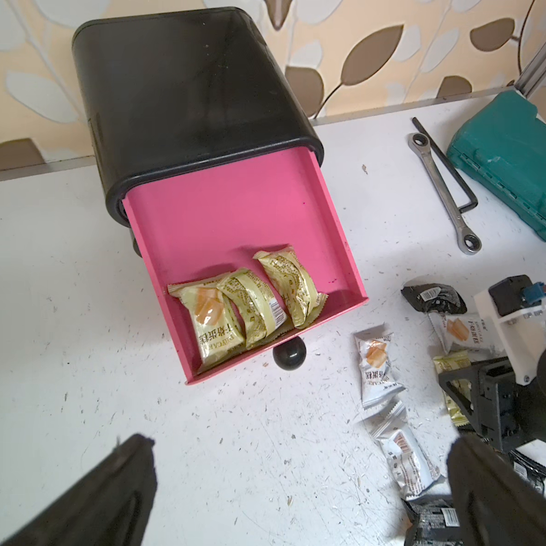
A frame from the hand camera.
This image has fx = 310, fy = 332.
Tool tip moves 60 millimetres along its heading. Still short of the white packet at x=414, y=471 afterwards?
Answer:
yes
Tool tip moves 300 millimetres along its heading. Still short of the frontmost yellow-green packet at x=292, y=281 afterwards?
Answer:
no
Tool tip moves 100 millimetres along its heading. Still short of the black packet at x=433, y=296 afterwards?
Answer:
yes
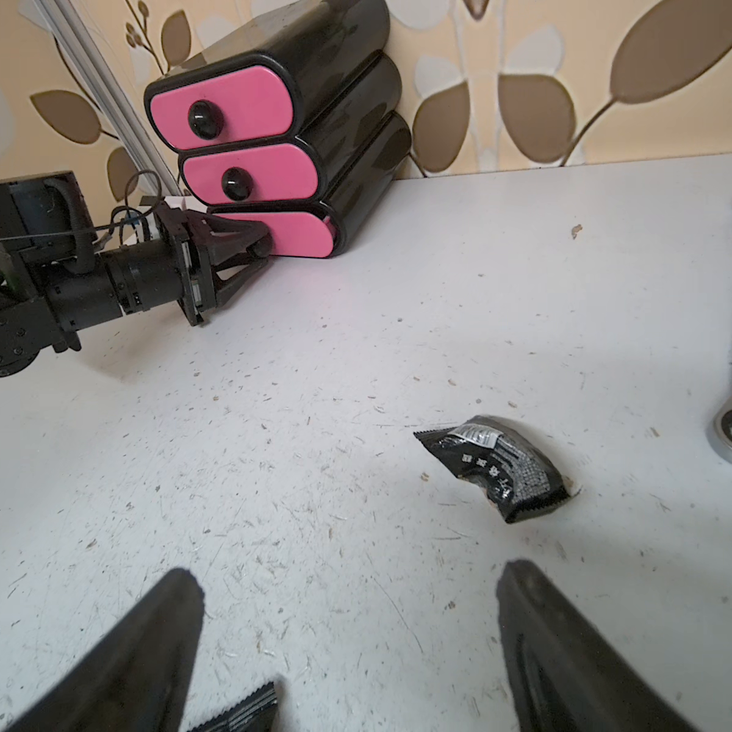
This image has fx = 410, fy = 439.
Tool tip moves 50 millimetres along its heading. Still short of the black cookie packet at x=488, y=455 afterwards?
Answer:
yes
